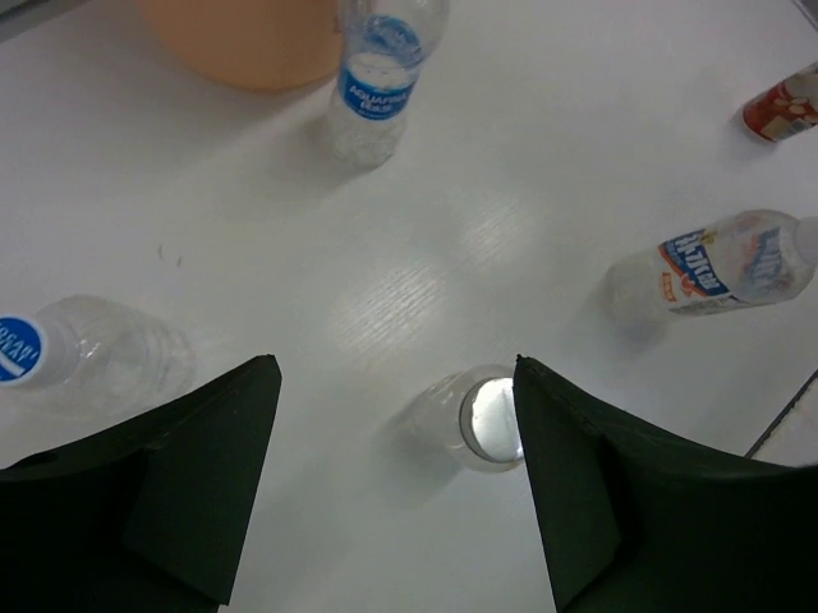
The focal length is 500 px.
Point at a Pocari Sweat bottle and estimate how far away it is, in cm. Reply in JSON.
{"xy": [754, 258], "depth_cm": 34.1}
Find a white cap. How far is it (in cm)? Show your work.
Position in the image: (38, 348)
Edge pixels: (40, 318), (40, 386)
Size in pixels = 386 − 318 = 68 px
Actual size ≈ 2.7 cm
Depth = focal length × actual size ÷ size in pixels = 500 × 2.7 ÷ 68 = 19.9 cm
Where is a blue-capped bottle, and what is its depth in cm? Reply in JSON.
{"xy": [390, 35], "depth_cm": 29.9}
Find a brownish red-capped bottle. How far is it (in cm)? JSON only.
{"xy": [782, 114], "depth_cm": 51.4}
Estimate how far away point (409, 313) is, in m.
0.44
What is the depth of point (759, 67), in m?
0.57
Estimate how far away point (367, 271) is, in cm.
43.8
